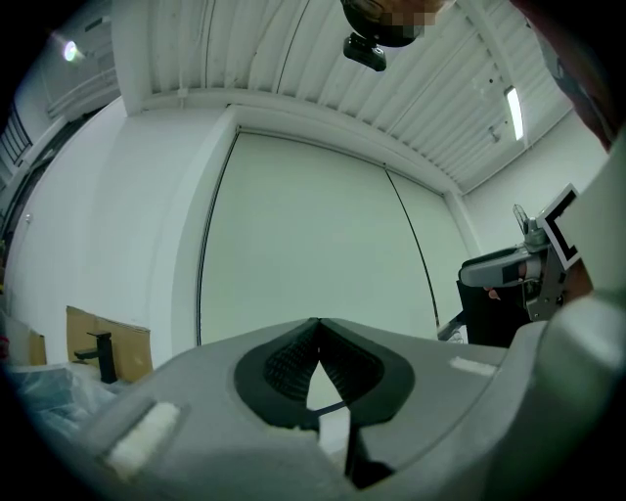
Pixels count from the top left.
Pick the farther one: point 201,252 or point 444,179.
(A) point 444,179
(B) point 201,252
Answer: (A)
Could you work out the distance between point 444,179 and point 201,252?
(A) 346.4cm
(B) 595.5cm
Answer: (A)
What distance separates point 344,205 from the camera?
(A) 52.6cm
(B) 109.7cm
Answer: (B)
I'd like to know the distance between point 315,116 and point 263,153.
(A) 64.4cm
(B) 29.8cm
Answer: (A)
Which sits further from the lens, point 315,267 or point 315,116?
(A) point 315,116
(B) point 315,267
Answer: (A)
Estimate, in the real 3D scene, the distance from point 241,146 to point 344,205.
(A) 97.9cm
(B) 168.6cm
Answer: (A)
